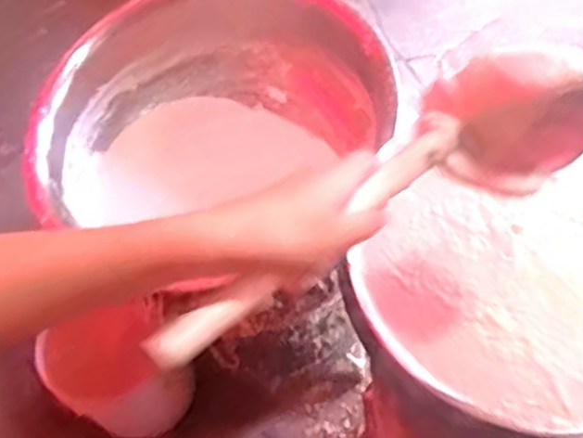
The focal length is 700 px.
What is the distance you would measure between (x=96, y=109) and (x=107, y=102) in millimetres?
22

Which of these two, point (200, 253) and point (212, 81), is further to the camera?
point (212, 81)

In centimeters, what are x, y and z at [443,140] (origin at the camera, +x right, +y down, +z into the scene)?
(10.4, -5.3, 47.2)

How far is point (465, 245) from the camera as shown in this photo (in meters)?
0.655

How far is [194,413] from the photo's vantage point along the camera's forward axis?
1.455m

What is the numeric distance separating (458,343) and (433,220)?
0.124m

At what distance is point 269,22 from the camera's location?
3.694 feet

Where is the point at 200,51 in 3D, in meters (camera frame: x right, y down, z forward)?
(-0.150, -0.277, 1.156)

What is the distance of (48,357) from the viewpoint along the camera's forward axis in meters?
1.370

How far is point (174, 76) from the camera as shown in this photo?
1.167 m

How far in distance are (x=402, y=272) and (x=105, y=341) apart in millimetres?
885

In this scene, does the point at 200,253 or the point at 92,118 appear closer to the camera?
the point at 200,253

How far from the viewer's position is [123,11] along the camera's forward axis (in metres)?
1.090

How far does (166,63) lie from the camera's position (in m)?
1.155

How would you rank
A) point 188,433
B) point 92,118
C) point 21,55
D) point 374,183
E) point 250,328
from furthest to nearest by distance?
point 21,55, point 188,433, point 92,118, point 250,328, point 374,183

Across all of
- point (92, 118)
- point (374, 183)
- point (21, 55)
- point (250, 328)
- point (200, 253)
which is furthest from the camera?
point (21, 55)

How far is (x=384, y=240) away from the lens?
66.8cm

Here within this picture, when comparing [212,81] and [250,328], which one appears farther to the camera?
[212,81]

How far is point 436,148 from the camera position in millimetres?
469

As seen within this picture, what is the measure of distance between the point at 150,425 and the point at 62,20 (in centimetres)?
137.2

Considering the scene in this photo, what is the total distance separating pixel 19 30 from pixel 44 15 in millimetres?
90

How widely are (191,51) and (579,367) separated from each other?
80.9cm

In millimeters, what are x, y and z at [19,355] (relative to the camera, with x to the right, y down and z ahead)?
(-571, 288, 1483)
